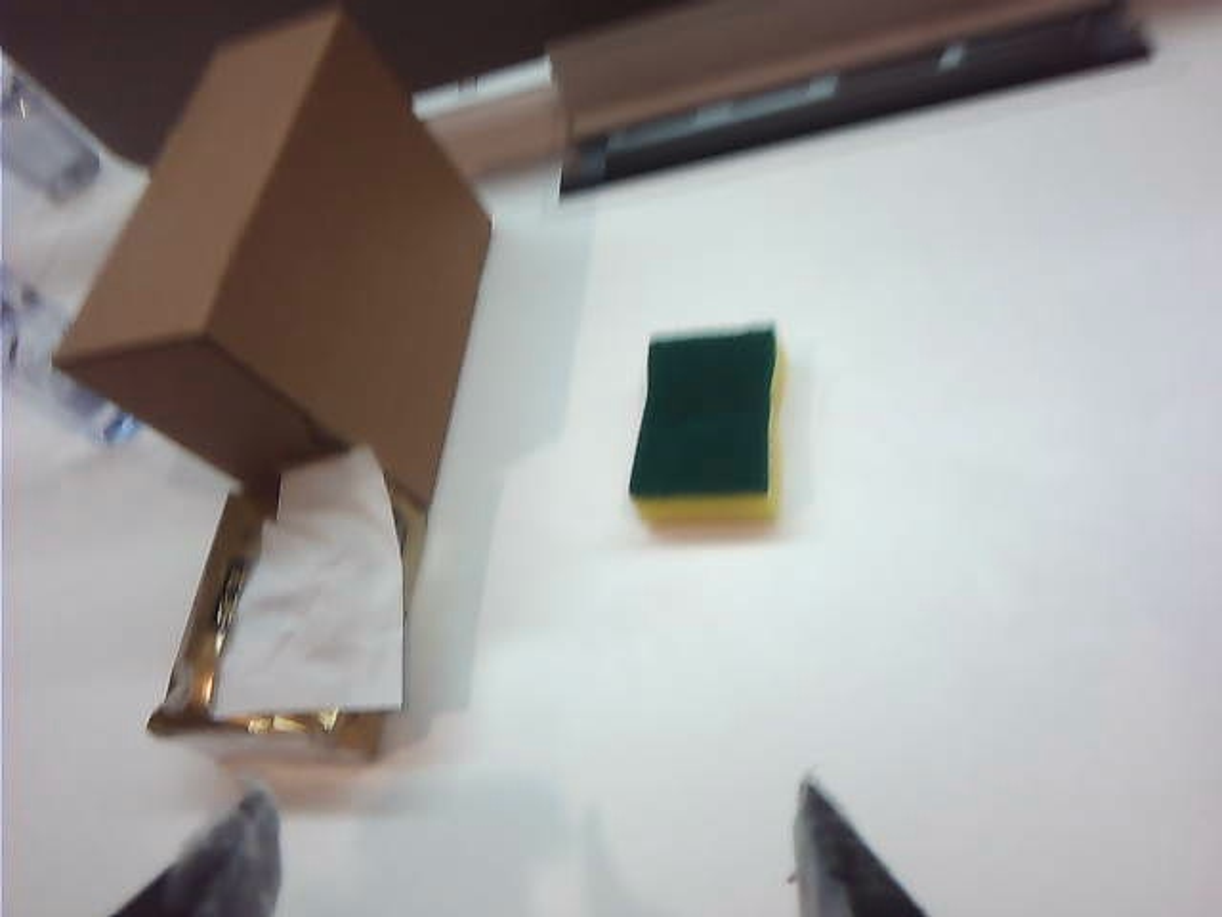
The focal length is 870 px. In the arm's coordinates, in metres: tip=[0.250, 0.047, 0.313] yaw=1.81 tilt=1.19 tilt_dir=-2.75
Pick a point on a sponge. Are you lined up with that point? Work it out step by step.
Sponge: at (707, 449)
Going straight down, the gripper lands: below the picture
Offset right in the picture ≈ -0.041 m
Offset up in the picture ≈ 0.224 m
Picture right, in the arm's axes = (cos(yaw), sin(yaw)) = (cos(1.81), sin(1.81)) = (-0.237, 0.972)
Picture up, in the arm's axes = (-sin(yaw), cos(yaw)) = (-0.972, -0.237)
Move = offset right × picture right + offset up × picture up = -0.041 × (-0.237, 0.972) + 0.224 × (-0.972, -0.237) = (-0.208, -0.093) m
Target = tip + move = (0.250, 0.047) + (-0.208, -0.093) = (0.042, -0.046) m
Distance to move = √((-0.208)² + (-0.093)²) = 0.228 m
Lined up (within 0.02 m)? 0.228 ≥ 0.02, so no
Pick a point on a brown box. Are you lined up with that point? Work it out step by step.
Brown box: at (281, 300)
Going straight down, the gripper lands: below the picture
Offset right in the picture ≈ -0.213 m
Offset up in the picture ≈ 0.264 m
Picture right, in the arm's axes = (cos(yaw), sin(yaw)) = (cos(1.81), sin(1.81)) = (-0.237, 0.972)
Picture up, in the arm's axes = (-sin(yaw), cos(yaw)) = (-0.972, -0.237)
Move = offset right × picture right + offset up × picture up = -0.213 × (-0.237, 0.972) + 0.264 × (-0.972, -0.237) = (-0.206, -0.270) m
Target = tip + move = (0.250, 0.047) + (-0.206, -0.270) = (0.044, -0.223) m
Distance to move = √((-0.206)² + (-0.270)²) = 0.340 m
Lined up (within 0.02 m)? 0.340 ≥ 0.02, so no
